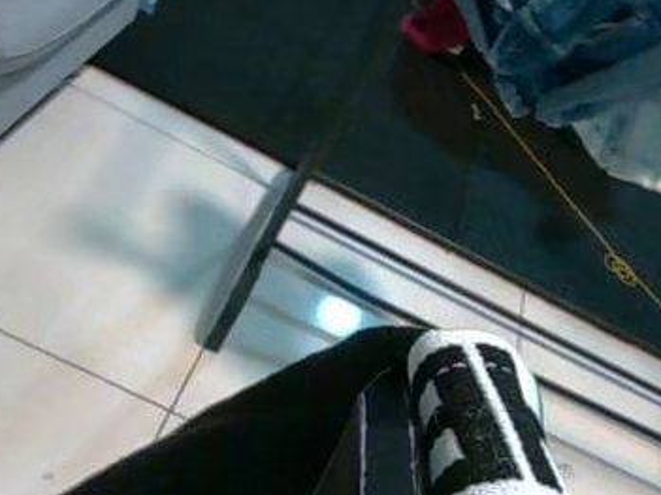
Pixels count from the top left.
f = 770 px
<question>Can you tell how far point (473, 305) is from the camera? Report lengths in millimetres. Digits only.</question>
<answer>1325</answer>
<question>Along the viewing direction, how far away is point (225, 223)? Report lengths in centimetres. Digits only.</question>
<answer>120.7</answer>
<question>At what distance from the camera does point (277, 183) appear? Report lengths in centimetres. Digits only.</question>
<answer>131.5</answer>
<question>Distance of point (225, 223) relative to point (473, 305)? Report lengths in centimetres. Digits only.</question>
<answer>45.5</answer>
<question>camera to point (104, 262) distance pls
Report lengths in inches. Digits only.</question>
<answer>42.1</answer>
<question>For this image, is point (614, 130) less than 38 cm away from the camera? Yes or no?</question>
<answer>no</answer>
